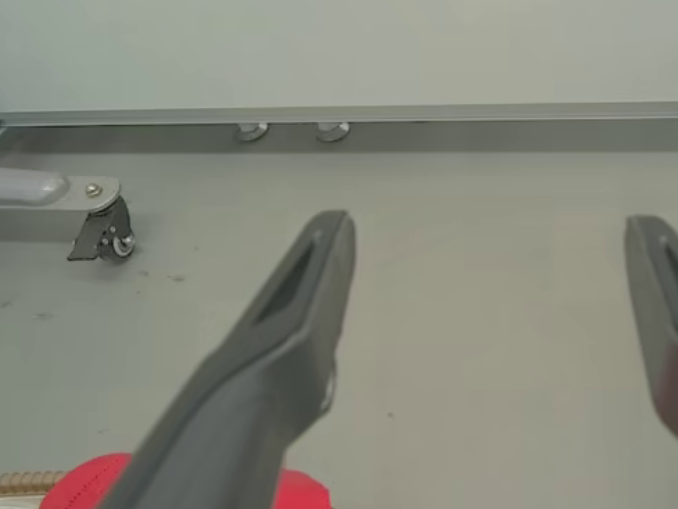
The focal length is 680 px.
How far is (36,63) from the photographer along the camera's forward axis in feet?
2.503

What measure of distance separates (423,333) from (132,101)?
16.46 inches

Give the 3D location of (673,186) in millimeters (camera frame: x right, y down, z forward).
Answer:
(323, -63, 615)

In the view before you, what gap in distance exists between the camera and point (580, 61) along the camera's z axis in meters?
0.578

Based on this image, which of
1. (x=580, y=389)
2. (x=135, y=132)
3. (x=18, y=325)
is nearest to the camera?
(x=580, y=389)

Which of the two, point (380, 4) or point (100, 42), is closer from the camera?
point (380, 4)

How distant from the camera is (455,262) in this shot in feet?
2.059

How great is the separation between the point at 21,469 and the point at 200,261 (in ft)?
0.742

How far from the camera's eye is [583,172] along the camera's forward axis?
0.658m

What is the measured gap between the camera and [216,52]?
0.687m

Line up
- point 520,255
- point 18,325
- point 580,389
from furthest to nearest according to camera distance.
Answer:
1. point 18,325
2. point 520,255
3. point 580,389

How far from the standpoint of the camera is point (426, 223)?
0.671 meters

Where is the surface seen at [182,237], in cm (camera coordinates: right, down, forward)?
(-15.9, -1.9, 74.9)

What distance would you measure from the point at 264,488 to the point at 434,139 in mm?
697

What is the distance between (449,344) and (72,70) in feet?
1.628

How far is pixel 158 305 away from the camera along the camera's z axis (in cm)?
69.2

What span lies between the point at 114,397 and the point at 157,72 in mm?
322

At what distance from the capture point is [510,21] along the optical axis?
570mm

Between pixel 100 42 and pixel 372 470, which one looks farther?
pixel 100 42

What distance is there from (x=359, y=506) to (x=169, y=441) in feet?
1.513

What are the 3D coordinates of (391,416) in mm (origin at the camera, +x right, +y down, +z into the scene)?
(43, 125, 547)

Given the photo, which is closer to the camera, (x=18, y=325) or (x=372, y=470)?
(x=372, y=470)

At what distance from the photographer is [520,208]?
0.650 m
